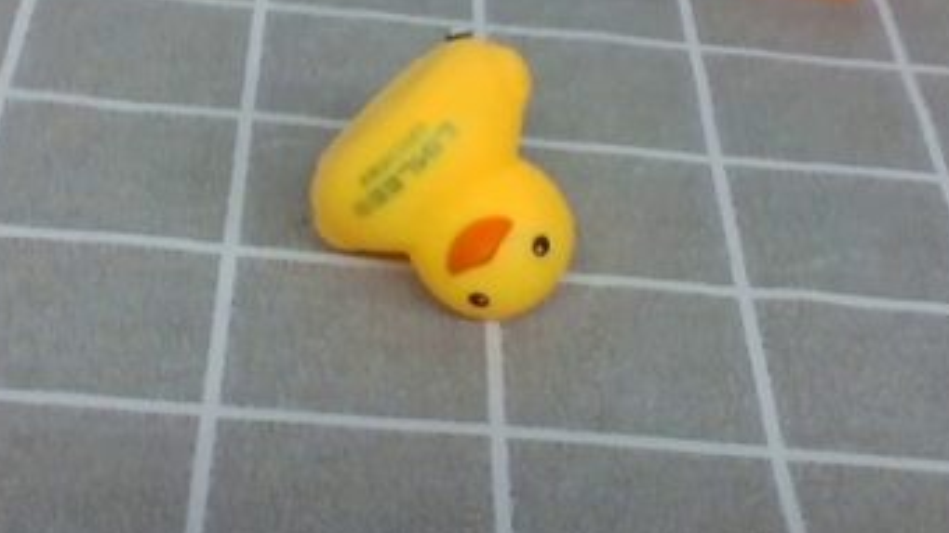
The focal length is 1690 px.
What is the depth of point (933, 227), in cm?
35.2
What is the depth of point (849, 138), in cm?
37.1
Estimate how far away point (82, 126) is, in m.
0.335
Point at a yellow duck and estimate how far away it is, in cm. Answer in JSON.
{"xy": [428, 179], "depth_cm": 29.8}
